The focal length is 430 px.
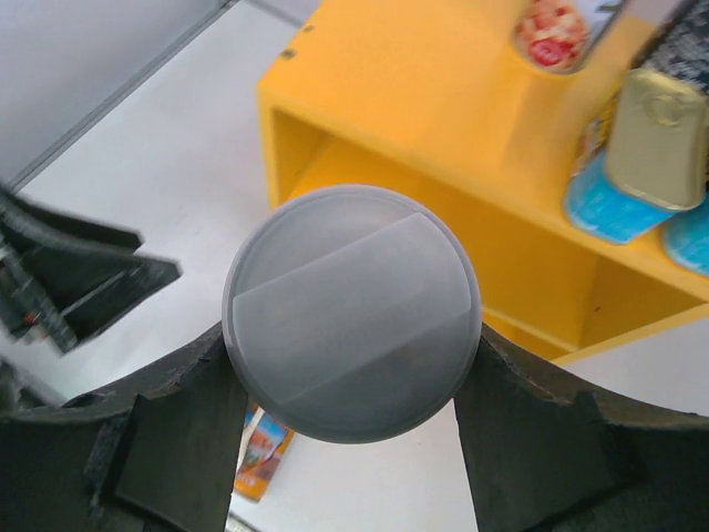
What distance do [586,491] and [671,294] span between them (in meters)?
0.327

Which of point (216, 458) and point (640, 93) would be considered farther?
point (640, 93)

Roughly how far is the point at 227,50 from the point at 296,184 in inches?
18.82

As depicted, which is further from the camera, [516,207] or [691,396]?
[691,396]

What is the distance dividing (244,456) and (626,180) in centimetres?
42.4

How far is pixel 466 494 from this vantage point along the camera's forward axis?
1.732 ft

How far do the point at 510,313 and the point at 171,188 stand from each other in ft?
1.668

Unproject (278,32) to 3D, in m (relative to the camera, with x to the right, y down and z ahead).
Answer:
(-0.149, -0.436, 0.804)

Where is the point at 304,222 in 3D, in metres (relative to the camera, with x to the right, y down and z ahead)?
(-0.015, -0.012, 0.117)

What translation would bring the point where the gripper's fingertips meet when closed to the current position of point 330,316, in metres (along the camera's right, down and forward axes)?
(-0.005, -0.004, -0.039)

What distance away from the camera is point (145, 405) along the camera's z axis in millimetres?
70

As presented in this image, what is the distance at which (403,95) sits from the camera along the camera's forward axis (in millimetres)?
304

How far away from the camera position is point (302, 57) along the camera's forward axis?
1.007ft

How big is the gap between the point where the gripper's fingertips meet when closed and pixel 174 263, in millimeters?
190

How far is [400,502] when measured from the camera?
0.516 meters

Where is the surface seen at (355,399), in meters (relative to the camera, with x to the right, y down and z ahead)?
(-0.001, 0.033, 0.108)

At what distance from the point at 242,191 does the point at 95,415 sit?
62.6 cm

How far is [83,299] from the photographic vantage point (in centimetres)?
25.5

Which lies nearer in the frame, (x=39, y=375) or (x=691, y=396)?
(x=39, y=375)

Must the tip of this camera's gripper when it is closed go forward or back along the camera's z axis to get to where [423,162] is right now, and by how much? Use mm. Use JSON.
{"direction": "forward", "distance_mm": 138}

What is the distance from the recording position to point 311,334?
0.359 feet

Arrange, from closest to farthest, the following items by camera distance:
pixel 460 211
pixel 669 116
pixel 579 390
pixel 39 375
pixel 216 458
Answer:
pixel 579 390 < pixel 216 458 < pixel 669 116 < pixel 460 211 < pixel 39 375

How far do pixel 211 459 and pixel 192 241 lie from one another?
0.563 meters

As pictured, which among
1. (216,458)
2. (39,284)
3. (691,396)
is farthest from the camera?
(691,396)

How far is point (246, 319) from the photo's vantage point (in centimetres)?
10.9

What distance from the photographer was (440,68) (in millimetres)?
320

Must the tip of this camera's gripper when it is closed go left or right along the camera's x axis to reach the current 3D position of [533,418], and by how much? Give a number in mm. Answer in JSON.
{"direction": "right", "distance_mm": 32}
